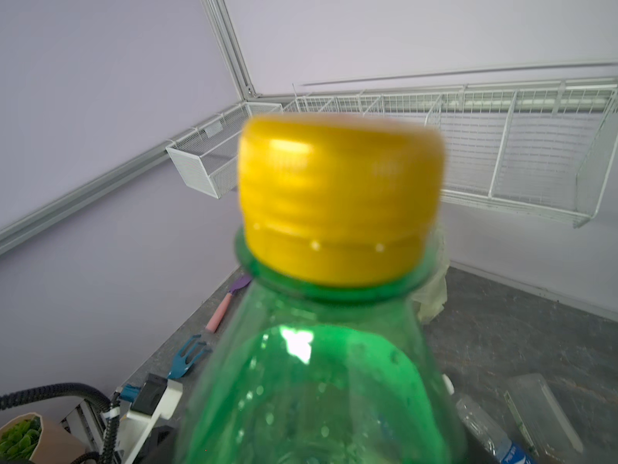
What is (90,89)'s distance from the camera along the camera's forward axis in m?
0.519

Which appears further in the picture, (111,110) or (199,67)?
(199,67)

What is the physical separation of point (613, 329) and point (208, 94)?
100.3 cm

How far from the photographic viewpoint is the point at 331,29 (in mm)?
504

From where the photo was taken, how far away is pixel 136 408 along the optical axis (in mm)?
307

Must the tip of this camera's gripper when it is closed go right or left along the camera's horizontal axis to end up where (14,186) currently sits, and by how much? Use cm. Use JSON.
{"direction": "left", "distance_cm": 52.3}

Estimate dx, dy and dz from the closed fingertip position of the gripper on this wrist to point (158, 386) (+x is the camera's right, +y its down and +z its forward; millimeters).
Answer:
(-178, 122, 223)

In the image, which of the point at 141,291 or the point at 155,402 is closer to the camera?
the point at 155,402

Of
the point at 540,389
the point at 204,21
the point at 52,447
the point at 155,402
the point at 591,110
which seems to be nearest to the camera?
the point at 155,402

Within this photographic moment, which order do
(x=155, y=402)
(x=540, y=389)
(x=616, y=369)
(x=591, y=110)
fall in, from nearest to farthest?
(x=155, y=402) < (x=591, y=110) < (x=540, y=389) < (x=616, y=369)

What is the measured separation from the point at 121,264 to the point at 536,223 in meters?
0.901

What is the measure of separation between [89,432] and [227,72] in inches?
34.12

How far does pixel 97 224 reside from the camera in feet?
1.880

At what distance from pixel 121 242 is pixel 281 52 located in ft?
1.830

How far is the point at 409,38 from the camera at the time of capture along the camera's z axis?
43.2 cm

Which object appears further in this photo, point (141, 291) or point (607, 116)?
point (141, 291)

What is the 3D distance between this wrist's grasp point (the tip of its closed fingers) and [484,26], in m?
0.499

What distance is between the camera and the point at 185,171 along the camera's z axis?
0.628 metres

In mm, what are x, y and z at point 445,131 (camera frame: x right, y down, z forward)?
(268, -184, 492)

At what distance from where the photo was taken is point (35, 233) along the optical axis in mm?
497

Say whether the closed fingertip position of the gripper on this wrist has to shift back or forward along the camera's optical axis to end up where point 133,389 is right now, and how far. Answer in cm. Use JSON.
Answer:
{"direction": "forward", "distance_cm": 22.5}

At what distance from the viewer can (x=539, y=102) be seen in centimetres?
36.6

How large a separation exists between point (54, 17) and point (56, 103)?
0.438 feet

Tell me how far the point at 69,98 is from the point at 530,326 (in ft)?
3.228

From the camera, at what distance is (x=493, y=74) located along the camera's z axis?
0.391 meters

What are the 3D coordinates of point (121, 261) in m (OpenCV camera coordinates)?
(-0.433, 0.063, 0.626)

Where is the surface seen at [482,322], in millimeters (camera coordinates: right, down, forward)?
(365, 177, 535)
